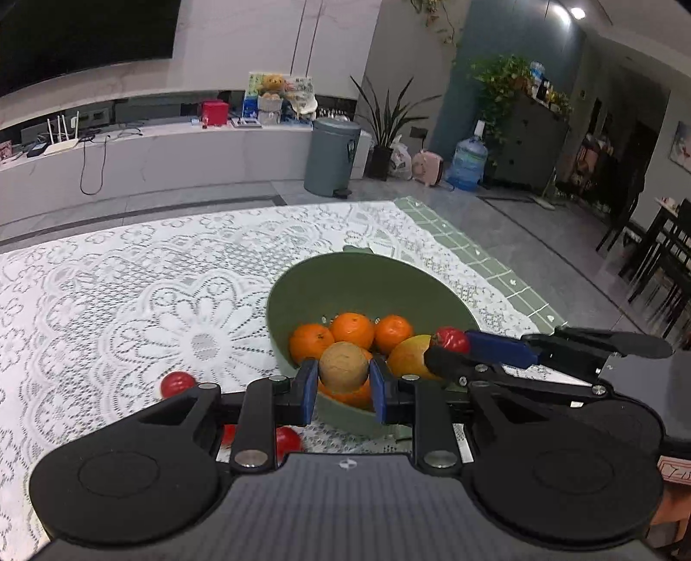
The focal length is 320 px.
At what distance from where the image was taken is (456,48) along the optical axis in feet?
6.093

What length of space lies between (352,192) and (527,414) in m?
1.848

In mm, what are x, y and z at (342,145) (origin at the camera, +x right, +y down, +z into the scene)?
(-24, -723, 1531)

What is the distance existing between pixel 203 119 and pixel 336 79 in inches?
34.33

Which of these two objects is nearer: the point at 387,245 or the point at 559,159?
the point at 387,245

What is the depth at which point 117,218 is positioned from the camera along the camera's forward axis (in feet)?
3.886

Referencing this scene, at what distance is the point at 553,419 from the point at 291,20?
6.716 ft

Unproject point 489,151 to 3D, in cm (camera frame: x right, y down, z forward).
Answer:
(122.1, -116.8, 238.9)

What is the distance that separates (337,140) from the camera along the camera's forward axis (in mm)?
1506

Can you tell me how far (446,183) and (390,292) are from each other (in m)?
2.344

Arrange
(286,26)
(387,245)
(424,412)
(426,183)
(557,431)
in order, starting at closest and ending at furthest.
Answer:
(557,431) < (424,412) < (387,245) < (286,26) < (426,183)

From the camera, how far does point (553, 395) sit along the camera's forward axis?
0.366ft

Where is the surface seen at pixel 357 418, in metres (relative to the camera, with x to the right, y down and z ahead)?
(0.007, 0.088, 0.206)

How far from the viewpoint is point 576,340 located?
0.162 metres

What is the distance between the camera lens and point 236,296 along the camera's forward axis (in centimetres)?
37.6

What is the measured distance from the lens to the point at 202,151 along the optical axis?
4.641 ft

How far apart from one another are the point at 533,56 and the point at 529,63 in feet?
0.435

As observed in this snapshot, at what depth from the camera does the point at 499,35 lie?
187.8 cm

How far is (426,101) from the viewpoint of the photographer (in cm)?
209.3

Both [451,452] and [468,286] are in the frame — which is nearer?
[451,452]

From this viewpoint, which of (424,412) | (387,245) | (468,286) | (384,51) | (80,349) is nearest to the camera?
(424,412)

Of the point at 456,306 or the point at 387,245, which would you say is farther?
the point at 387,245

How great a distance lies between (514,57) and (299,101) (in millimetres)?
1971
